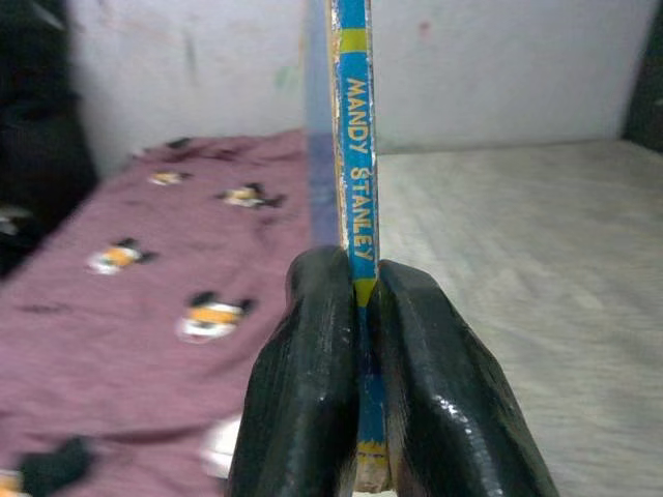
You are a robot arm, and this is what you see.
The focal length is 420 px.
Between the surface at x=524, y=287 and the surface at x=364, y=481, how far is it (m)? Digits only. 0.743
Quick check: how far is the surface at x=241, y=287 from the surface at x=576, y=371 (m)? Digits only. 0.558
So how far away from us is the surface at x=195, y=289 in this picture (m)? Digits only. 0.779
depth from camera for the surface at x=241, y=287
Give it in m. Digits only. 0.778
Estimate the true distance between the surface at x=91, y=333 and the surface at x=564, y=432. Give it in m. Digits only. 0.705
From the camera's viewpoint, is the surface at x=91, y=333 closer in than the surface at x=576, y=371? (Y/N) N
What's the range from the camera to the surface at x=564, y=432 (m)? Digits only. 0.500
Say whether the surface at x=524, y=287 sits closer to the lens than the surface at x=364, y=481 does. (Y/N) N
